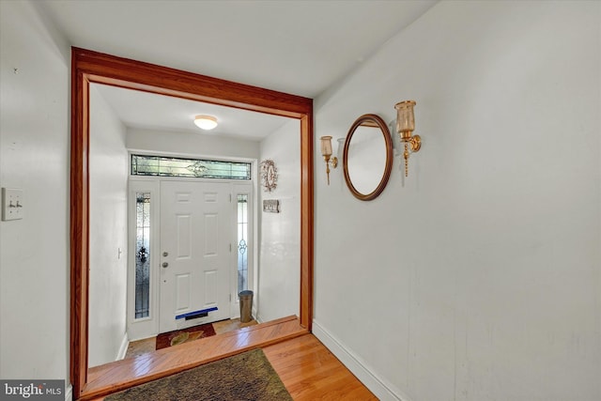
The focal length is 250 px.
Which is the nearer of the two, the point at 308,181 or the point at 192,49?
the point at 192,49

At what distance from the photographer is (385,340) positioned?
141 centimetres

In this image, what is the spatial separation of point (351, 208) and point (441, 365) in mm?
939

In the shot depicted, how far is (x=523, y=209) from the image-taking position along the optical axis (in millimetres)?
842

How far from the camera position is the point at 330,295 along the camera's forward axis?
1.94 meters

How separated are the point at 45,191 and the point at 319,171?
1.63 metres

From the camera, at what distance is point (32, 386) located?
3.39 ft

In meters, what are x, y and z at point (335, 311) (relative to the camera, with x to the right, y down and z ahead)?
(0.26, 0.83, 1.86)

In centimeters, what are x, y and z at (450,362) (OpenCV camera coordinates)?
(65, 71, 108)

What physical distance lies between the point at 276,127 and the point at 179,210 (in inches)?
68.1

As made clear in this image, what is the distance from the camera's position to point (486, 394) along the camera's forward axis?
95 cm

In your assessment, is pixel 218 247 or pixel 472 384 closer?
pixel 472 384

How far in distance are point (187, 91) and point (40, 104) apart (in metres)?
0.79

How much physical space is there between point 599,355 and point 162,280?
375cm

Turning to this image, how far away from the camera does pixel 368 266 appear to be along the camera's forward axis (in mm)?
1537

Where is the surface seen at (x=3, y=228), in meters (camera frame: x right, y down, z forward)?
(-1.03, 0.10, 0.86)

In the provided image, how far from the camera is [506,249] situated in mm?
889

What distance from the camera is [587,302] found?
71 centimetres

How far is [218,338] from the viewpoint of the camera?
2.03m

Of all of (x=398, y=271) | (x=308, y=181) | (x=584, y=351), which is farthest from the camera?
(x=308, y=181)

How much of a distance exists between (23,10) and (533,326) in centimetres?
221

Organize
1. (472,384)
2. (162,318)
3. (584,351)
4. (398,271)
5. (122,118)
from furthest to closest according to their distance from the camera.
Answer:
(162,318) > (122,118) > (398,271) > (472,384) > (584,351)
